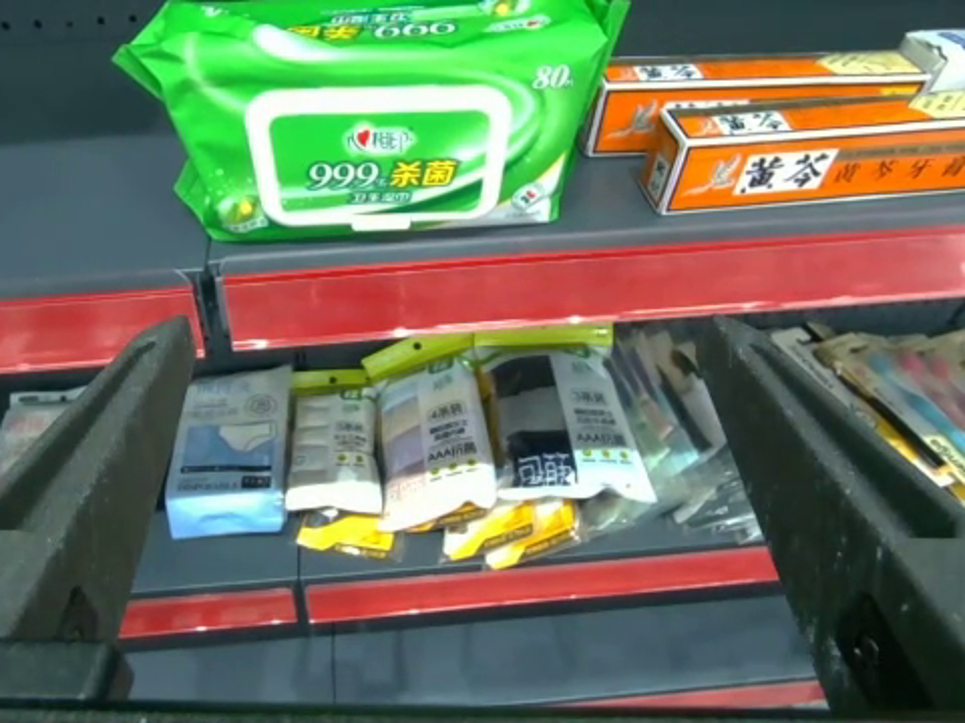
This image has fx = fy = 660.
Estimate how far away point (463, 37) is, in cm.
27.6
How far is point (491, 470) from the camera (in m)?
0.650
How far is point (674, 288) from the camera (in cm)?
36.1
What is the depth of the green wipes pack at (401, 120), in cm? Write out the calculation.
True size ≈ 18.4 cm
Edge pixels: (171, 120), (584, 120)
Apparent size = 584 - 171 = 413 px
Depth = focal length × true size / apparent size = 660 × 18.4 / 413 = 29.4 cm
